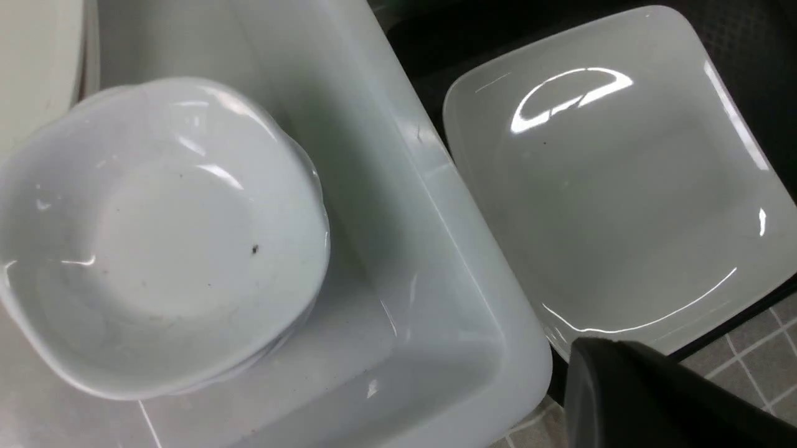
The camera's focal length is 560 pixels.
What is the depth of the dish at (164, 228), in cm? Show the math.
Real size ≈ 13.0 cm
Edges: (82, 105), (235, 366)
Size in pixels = √((235 - 82)² + (366 - 105)²) = 303 px
Depth = focal length × real size / size in pixels = 560 × 13.0 / 303 = 24.0 cm
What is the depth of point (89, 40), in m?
0.340
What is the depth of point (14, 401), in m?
0.318
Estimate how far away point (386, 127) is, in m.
0.254
